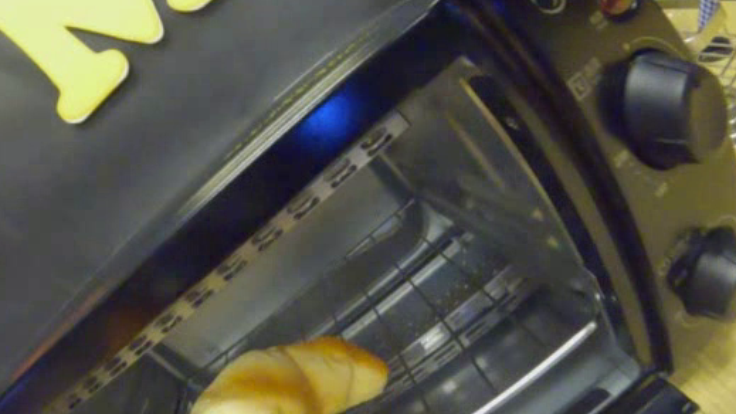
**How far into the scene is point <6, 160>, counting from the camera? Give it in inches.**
17.3 in from the camera.

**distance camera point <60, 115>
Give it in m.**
0.455 m.

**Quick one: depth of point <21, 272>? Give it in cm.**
Close to 44.4 cm.

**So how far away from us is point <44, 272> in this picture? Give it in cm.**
Close to 45.5 cm.

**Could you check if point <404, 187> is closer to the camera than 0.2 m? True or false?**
false

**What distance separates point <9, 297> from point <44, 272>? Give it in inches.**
Roughly 2.6 in.

